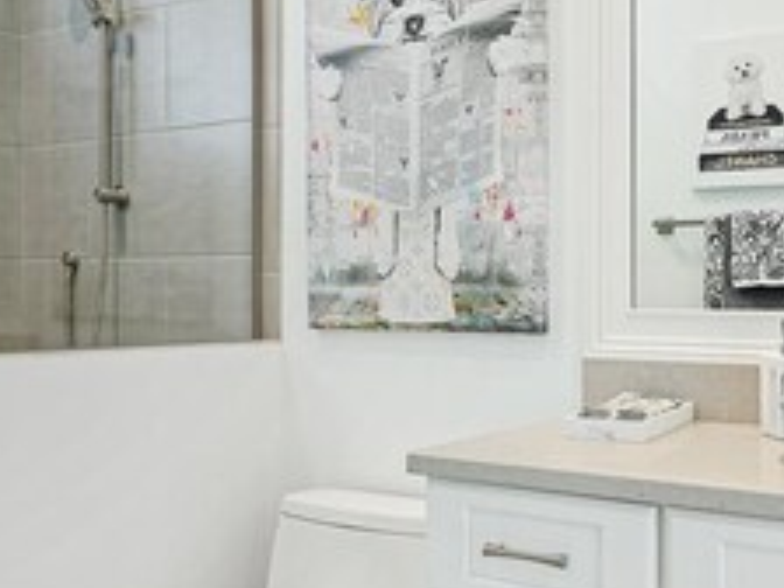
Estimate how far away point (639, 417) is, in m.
1.560
